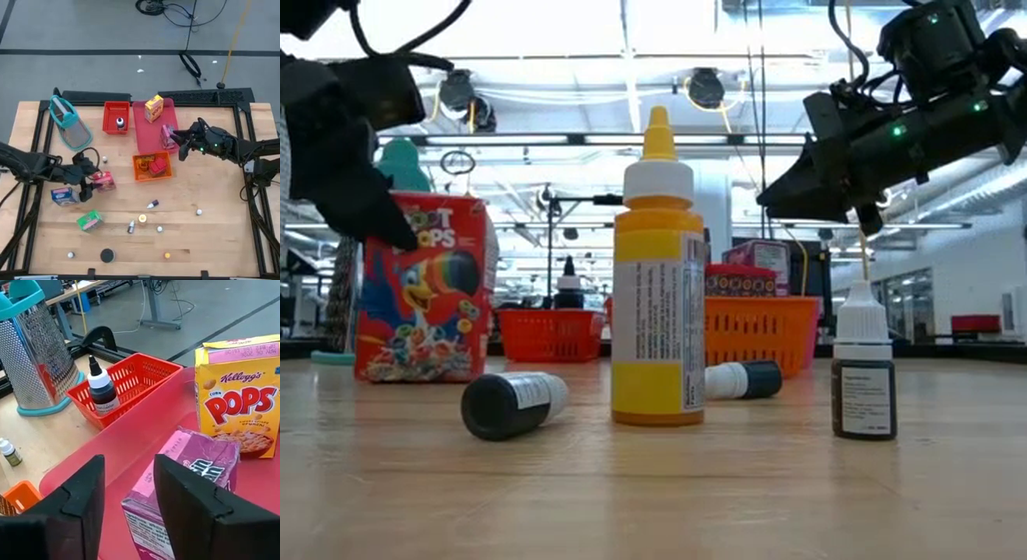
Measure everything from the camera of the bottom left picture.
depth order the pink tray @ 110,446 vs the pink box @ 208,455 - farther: The pink tray.
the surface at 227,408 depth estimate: 27.3cm.
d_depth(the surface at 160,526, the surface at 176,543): 4.5cm.
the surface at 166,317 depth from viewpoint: 314.3cm.
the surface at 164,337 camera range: 269.9cm.
